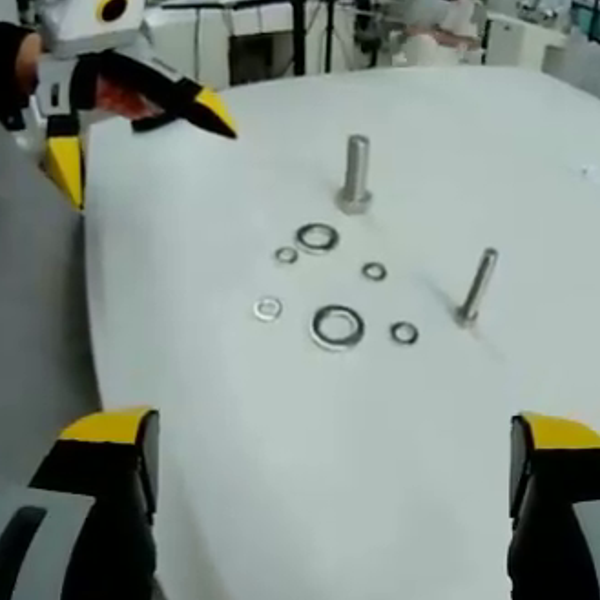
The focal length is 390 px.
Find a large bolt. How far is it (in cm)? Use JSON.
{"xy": [354, 199], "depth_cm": 33.7}
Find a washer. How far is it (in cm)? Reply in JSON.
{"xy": [338, 327], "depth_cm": 24.7}
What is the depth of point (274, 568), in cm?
13.4
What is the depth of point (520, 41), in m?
2.731
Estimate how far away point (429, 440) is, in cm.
18.6
